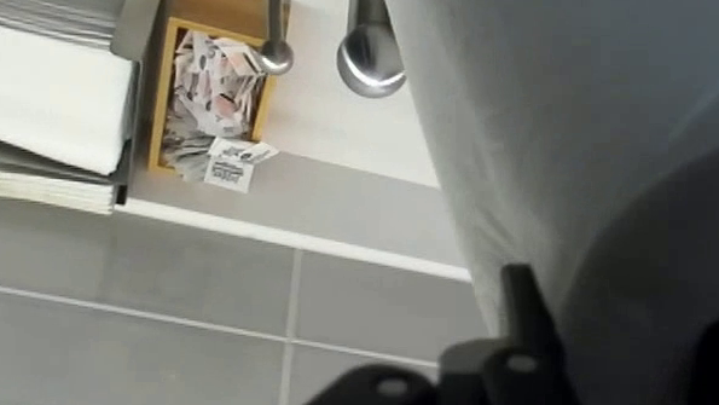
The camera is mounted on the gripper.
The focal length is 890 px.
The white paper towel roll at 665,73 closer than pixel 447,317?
Yes.
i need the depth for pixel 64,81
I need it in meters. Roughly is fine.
Around 0.68 meters.
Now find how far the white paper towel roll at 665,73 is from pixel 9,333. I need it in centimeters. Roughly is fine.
Around 65 centimeters.
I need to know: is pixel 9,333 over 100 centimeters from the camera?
No.
